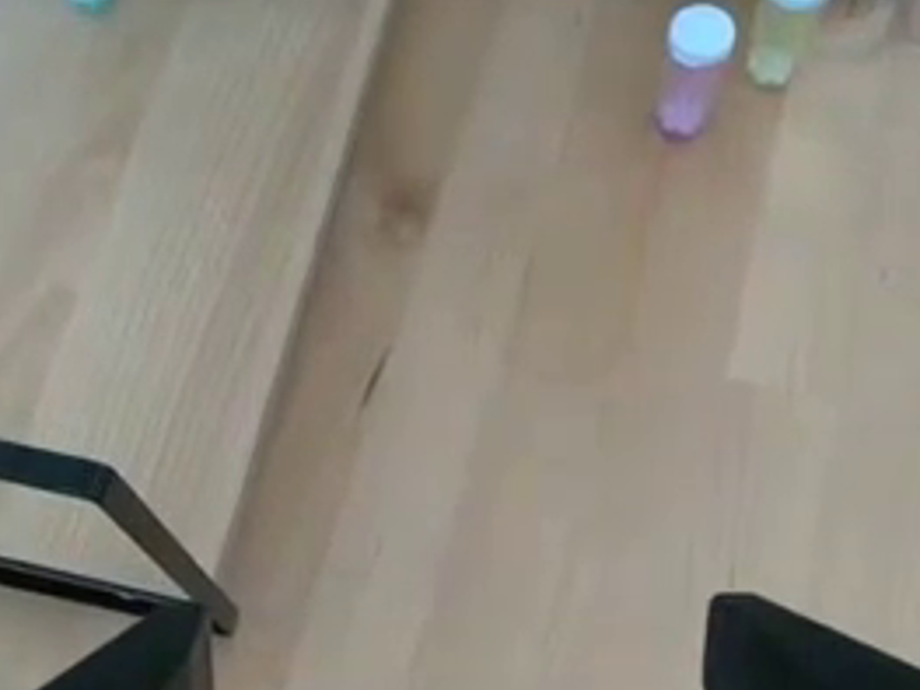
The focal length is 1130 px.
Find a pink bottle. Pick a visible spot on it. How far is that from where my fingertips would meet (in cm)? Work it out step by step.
Where the fingertips would meet: pixel (475, 646), depth ≈ 10.9 cm
Pink bottle: pixel (701, 29), depth ≈ 47.3 cm
Ahead = object depth − fingertip depth = 47.3 − 10.9 = 36.4 cm
Right of the fingertips ≈ 13.1 cm
Down from the fingertips ≈ -19.6 cm
Straight-line distance = √(ahead² + right² + down²) = √(36.4² + 13.1² + (-19.6)²) = 43.4 cm
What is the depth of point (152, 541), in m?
0.349
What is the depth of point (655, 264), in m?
0.505
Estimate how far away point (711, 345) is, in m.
0.489
